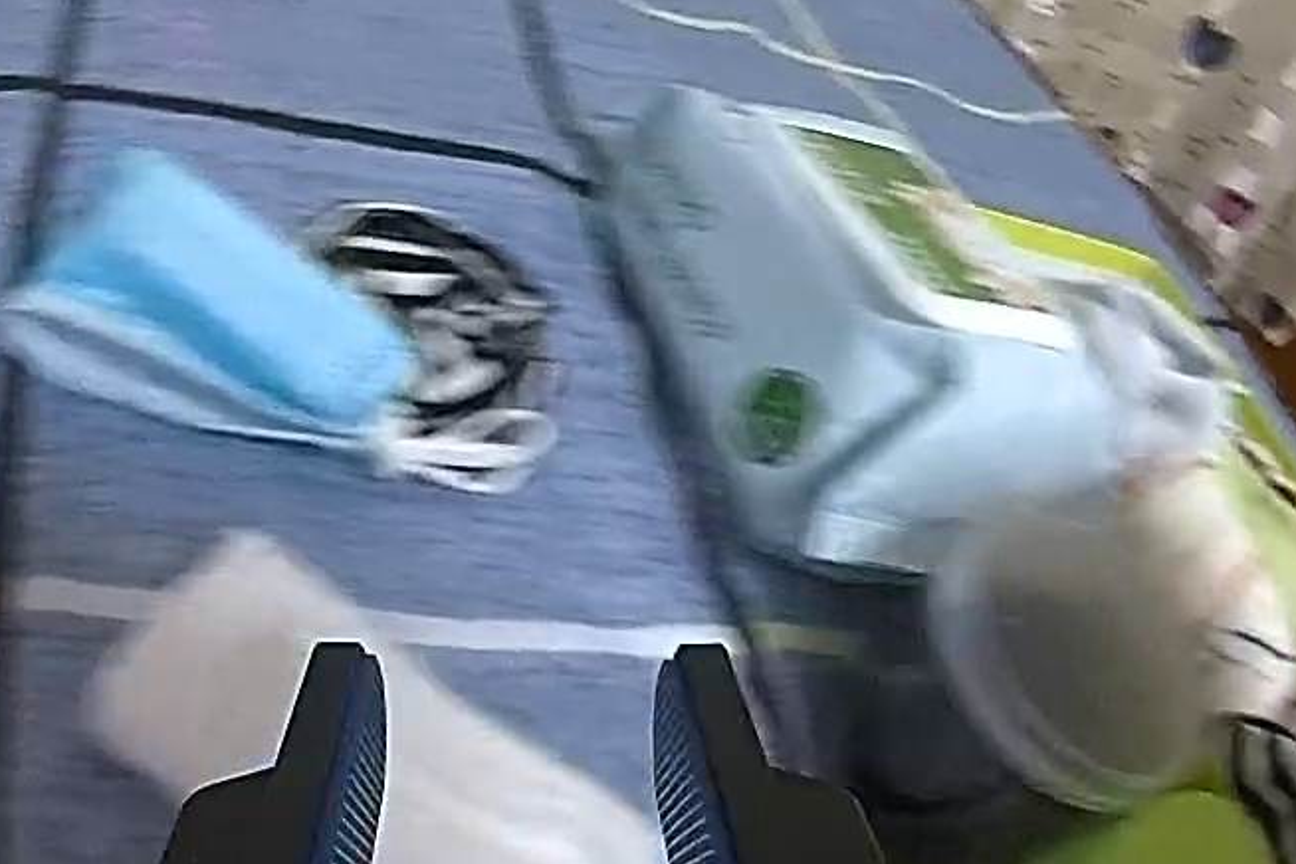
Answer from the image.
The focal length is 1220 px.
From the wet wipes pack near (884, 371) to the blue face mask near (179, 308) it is 16.0 cm.
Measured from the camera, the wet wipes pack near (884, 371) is 27.5 cm away.
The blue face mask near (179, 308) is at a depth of 25.2 cm.
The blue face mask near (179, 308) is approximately 4.6 cm in width.
